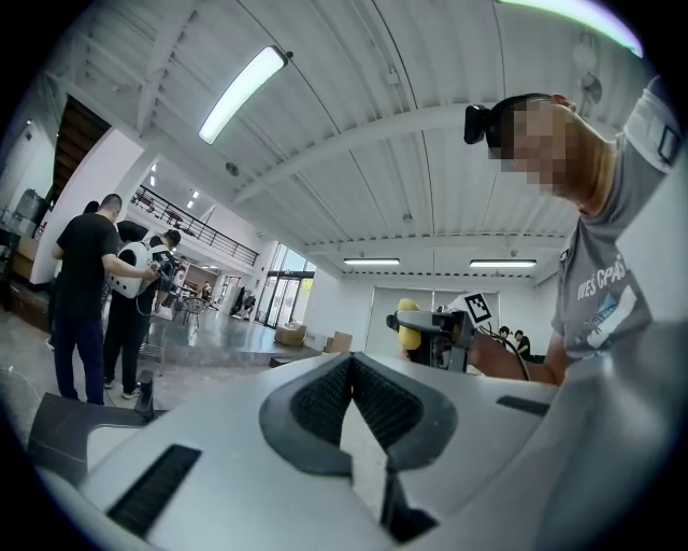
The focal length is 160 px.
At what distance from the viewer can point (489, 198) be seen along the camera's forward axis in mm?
1454

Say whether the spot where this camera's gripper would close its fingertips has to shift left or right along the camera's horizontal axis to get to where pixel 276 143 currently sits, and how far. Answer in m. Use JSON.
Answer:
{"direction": "left", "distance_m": 0.774}

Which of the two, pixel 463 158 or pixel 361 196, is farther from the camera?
pixel 361 196

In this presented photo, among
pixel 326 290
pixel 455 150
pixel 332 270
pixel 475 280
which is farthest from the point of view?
pixel 326 290

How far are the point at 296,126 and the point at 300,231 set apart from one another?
87.26 inches

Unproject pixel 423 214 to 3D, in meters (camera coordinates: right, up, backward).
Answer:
(1.082, 0.840, -2.085)

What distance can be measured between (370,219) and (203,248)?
7.519m

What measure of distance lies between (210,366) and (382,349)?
3971 mm

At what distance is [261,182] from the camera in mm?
1802

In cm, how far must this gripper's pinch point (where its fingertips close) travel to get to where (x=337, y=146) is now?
168.6

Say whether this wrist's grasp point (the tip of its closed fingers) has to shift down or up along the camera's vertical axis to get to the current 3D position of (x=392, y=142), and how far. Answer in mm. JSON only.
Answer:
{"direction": "up", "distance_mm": 1290}

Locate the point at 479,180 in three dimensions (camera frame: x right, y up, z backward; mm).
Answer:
(1437, 1011, -1301)

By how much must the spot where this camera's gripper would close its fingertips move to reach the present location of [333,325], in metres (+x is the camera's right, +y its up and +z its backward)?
(-0.393, -1.561, -4.846)

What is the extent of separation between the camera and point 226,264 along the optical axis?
6627 millimetres

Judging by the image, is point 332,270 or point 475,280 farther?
point 332,270

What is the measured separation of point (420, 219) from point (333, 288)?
371.5 cm

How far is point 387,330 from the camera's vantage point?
4333 mm

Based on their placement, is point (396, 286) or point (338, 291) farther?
point (338, 291)

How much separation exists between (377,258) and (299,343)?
11.994 feet

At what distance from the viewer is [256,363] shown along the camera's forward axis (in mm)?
2740

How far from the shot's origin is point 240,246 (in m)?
7.065

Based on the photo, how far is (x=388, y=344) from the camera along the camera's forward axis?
4194 mm

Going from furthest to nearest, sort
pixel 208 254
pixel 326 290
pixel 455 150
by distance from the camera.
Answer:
1. pixel 208 254
2. pixel 326 290
3. pixel 455 150

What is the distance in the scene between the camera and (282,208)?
2611 mm

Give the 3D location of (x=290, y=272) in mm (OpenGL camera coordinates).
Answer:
(-2200, 59, -6266)

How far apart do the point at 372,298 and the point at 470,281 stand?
2.726m

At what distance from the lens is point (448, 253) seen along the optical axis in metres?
2.922
